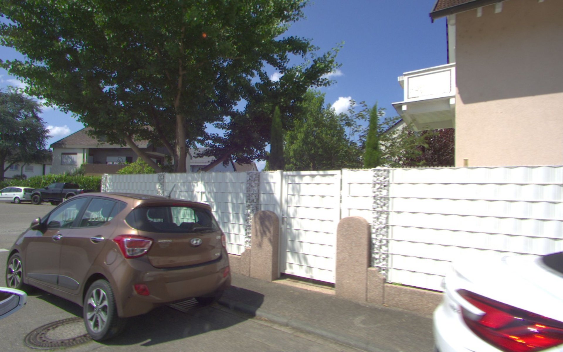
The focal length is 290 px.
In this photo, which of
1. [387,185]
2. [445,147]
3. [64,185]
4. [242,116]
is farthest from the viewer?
[64,185]

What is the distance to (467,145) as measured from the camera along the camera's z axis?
19.7ft

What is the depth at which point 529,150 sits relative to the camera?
545 cm

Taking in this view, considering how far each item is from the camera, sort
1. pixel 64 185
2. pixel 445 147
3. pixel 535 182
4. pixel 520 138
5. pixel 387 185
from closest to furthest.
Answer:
pixel 535 182 < pixel 387 185 < pixel 520 138 < pixel 445 147 < pixel 64 185

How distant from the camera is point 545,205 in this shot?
3378mm

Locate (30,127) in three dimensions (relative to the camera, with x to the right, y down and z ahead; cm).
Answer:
(-2977, -611, 3410)

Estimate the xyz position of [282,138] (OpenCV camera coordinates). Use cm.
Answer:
(1, -83, 577)

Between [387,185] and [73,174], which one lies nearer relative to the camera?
[387,185]

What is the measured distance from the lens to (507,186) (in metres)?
3.55

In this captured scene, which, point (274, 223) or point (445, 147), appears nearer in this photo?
point (274, 223)

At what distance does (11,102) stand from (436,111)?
159 feet

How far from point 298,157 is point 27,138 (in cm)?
3588

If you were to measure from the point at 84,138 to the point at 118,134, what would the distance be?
1481 inches

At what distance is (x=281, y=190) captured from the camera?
5421 mm

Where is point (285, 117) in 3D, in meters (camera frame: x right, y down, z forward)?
(0.08, -1.59, 7.50)

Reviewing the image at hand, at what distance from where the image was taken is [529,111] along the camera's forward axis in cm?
549

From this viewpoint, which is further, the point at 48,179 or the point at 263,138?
the point at 48,179

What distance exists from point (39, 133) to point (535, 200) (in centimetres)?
4636

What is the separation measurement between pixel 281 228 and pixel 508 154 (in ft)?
15.1

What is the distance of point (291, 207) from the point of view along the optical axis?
5.28 metres

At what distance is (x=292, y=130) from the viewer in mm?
8455

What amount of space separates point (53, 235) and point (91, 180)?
102 ft

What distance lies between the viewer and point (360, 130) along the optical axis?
658 centimetres
